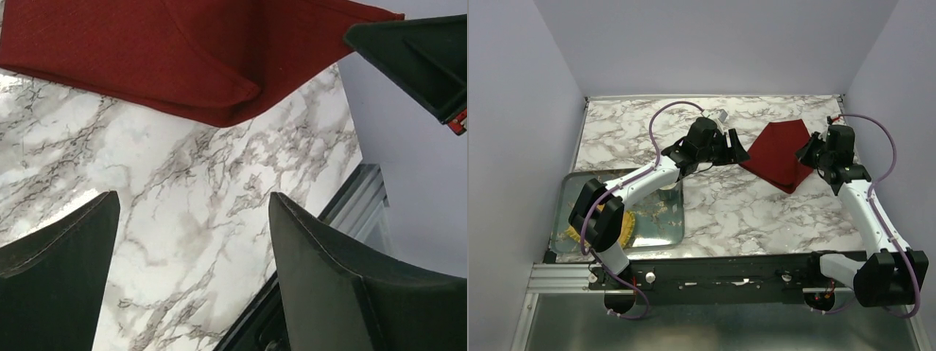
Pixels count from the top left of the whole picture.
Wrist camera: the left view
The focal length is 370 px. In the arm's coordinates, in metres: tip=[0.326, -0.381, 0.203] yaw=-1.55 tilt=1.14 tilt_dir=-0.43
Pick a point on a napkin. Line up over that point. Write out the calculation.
Napkin: at (141, 17)
Spot straight below the gripper: (36, 192)
Error right in the image ≈ 0.082 m
Error up in the image ≈ 0.158 m
Image right, in the arm's axes = (cos(yaw), sin(yaw)) = (cos(-1.55), sin(-1.55)) = (0.021, -1.000)
Image up, in the arm's axes = (-sin(yaw), cos(yaw)) = (1.000, 0.021)
Move = error right × image right + error up × image up = 0.082 × (0.021, -1.000) + 0.158 × (1.000, 0.021) = (0.160, -0.079) m
Goal = tip + move = (0.326, -0.381) + (0.160, -0.079) = (0.486, -0.460) m
Length of the move = √(0.160² + (-0.079)²) = 0.178 m
Lined up before the move (within 0.02 m)? 0.178 ≥ 0.02, so no
